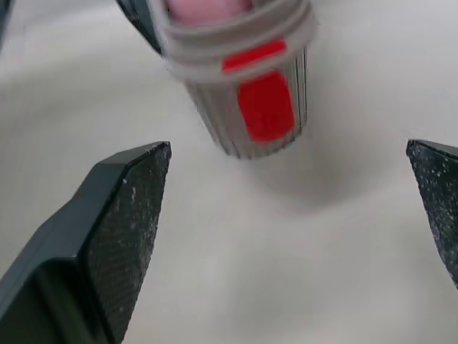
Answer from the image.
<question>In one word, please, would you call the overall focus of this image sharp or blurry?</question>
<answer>Blurry</answer>
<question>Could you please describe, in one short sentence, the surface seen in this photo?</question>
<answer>It is a plain, smooth, whitish surface.</answer>
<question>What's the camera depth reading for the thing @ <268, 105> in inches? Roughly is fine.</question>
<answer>5 inches.</answer>
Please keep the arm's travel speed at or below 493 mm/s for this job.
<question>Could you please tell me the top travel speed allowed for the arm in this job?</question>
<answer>493 mm/s</answer>
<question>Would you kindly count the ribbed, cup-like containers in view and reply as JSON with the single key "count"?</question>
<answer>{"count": 1}</answer>
